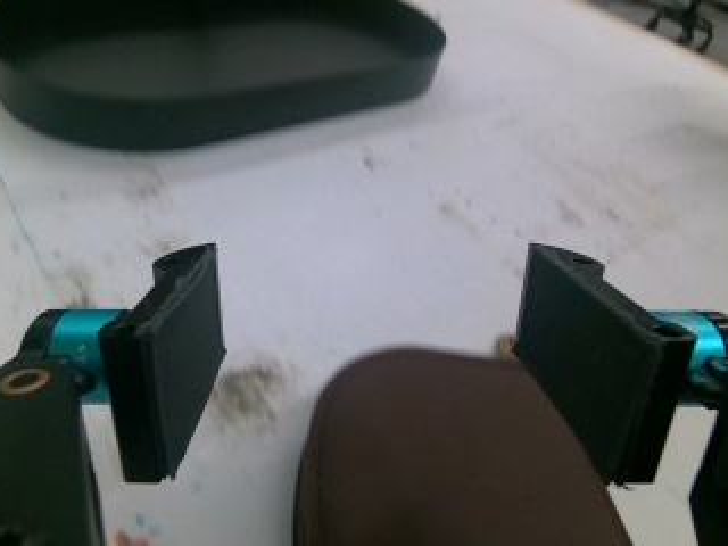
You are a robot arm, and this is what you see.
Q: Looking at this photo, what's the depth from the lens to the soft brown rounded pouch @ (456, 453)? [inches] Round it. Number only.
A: 6
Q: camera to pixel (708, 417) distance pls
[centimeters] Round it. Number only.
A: 21
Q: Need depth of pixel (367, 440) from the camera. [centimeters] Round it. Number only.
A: 15
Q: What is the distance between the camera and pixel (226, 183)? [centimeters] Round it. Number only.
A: 24
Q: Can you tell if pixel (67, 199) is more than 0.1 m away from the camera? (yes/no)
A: yes
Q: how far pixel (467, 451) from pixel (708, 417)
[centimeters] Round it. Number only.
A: 11
